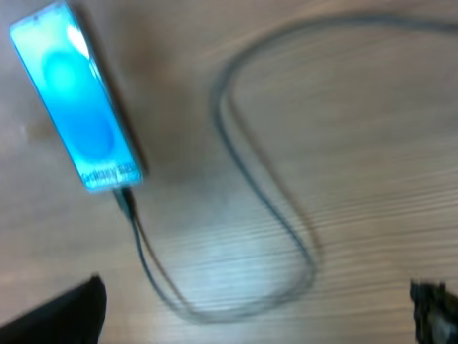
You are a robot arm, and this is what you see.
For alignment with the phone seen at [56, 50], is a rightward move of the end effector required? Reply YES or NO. NO
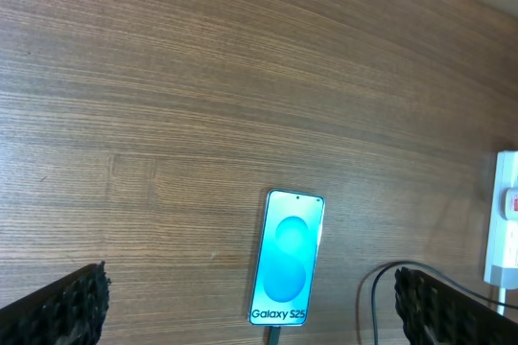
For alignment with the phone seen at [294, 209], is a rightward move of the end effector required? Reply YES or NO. YES
